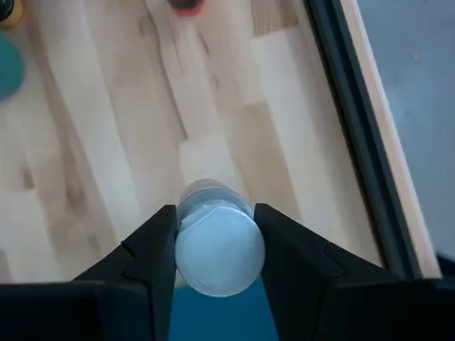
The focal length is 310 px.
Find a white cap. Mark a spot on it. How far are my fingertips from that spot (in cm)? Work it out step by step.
Where the fingertips would meet: at (222, 220), depth ≈ 10.9 cm
White cap: at (220, 251), depth ≈ 9.0 cm
Ahead = object depth − fingertip depth = 9.0 − 10.9 = -1.9 cm
Right of the fingertips ≈ -0.2 cm
Down from the fingertips ≈ 0.6 cm
Straight-line distance = √(ahead² + right² + down²) = √((-1.9)² + (-0.2)² + 0.6²) = 2.0 cm
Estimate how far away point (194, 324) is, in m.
0.265
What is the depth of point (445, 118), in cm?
104.9
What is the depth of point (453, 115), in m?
1.047
